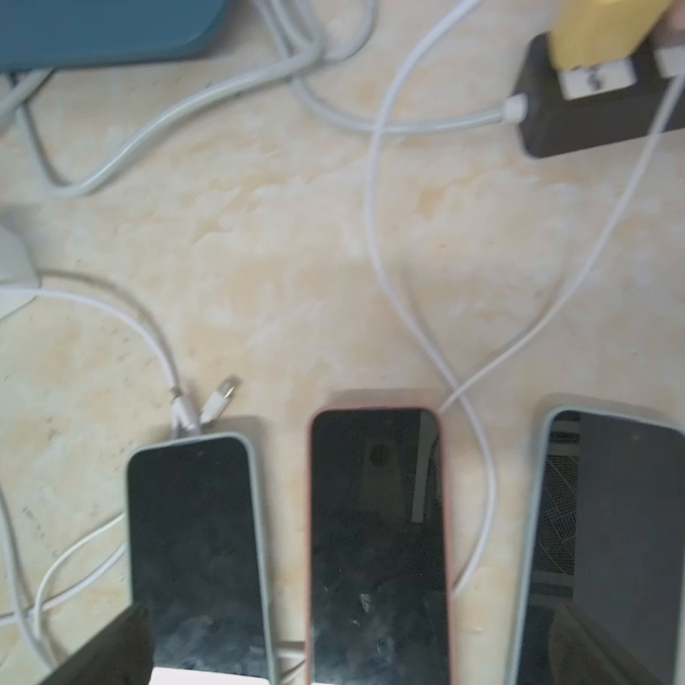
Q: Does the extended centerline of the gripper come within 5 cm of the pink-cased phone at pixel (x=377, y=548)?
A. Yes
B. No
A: B
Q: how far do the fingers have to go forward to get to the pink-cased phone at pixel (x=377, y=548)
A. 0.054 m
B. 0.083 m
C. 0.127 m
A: B
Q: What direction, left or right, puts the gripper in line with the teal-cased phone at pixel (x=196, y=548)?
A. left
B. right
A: A
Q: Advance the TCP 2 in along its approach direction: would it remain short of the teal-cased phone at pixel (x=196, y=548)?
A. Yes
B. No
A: A
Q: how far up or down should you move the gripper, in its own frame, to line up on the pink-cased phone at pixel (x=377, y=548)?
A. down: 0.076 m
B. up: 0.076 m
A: A
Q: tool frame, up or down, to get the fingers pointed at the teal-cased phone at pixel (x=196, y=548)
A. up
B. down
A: B
